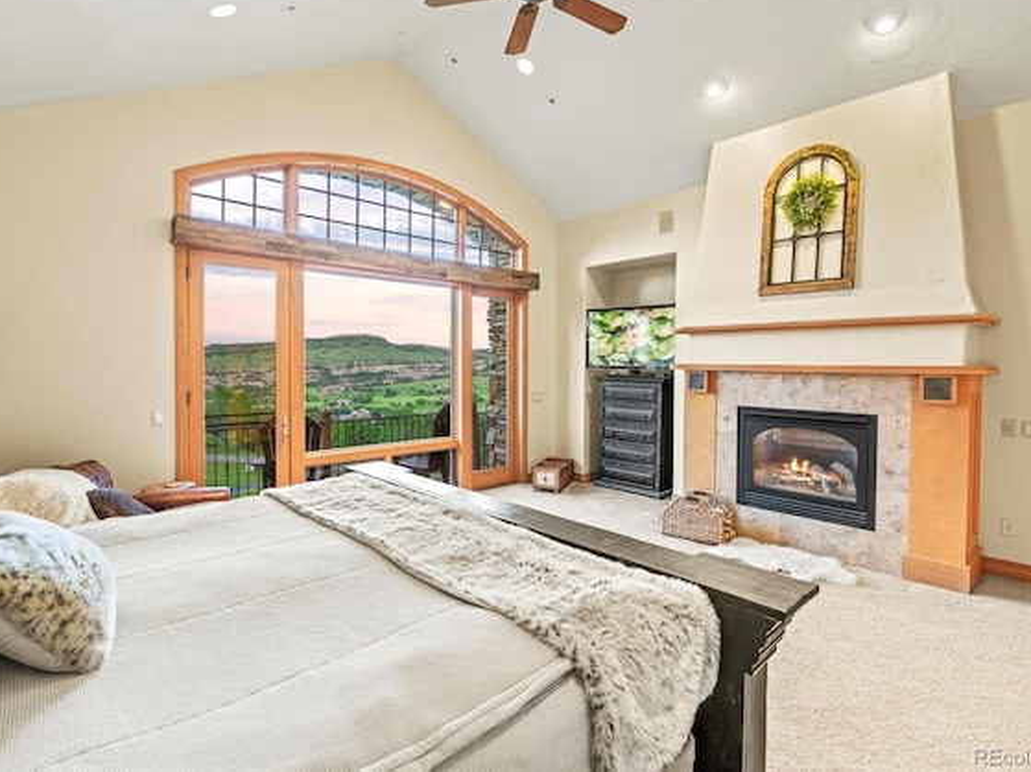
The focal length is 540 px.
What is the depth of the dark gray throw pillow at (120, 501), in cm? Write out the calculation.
Edge pixels: (94, 514), (151, 508)
Real size: about 28.4 cm
Size in pixels = sqrt((151 - 94)^2 + (514 - 508)^2) = 57 px
Depth = focal length * real size / size in pixels = 540 * 28.4 / 57 = 269.1 cm
